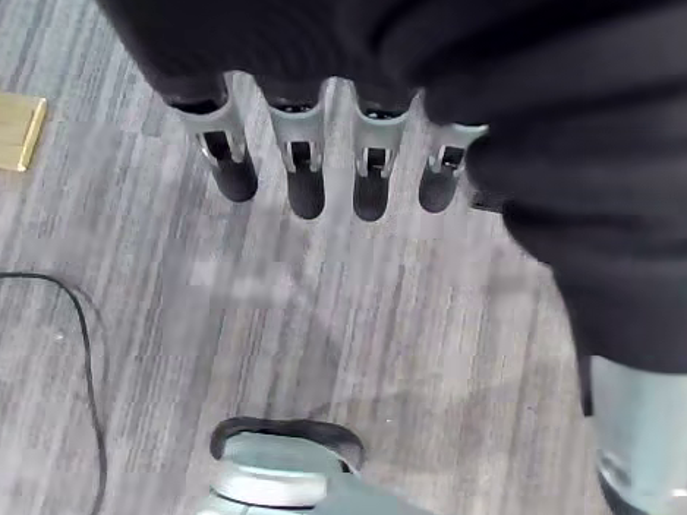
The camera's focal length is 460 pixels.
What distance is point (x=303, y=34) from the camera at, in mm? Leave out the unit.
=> 70
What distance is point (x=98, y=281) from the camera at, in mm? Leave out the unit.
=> 642
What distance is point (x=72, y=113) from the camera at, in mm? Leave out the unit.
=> 699
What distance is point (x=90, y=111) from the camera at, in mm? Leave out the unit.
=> 696
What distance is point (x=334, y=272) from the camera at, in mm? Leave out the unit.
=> 612
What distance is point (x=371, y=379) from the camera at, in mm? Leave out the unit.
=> 584
